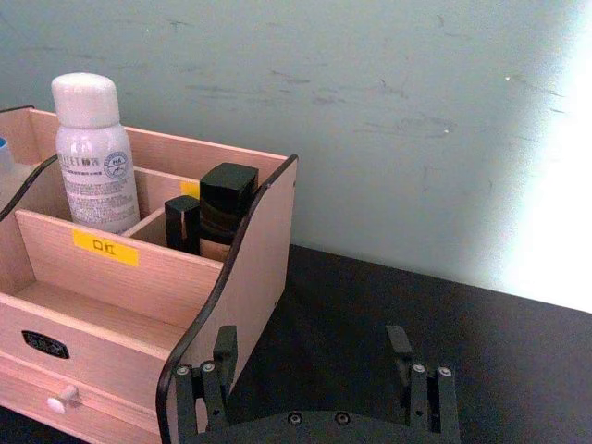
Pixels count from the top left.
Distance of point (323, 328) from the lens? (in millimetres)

315 mm

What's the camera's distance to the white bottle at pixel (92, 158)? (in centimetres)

22.7 cm

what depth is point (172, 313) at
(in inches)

9.5 in

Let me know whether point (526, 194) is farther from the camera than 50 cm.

no

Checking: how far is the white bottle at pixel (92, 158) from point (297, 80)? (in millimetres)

209 mm

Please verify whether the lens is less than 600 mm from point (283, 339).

yes

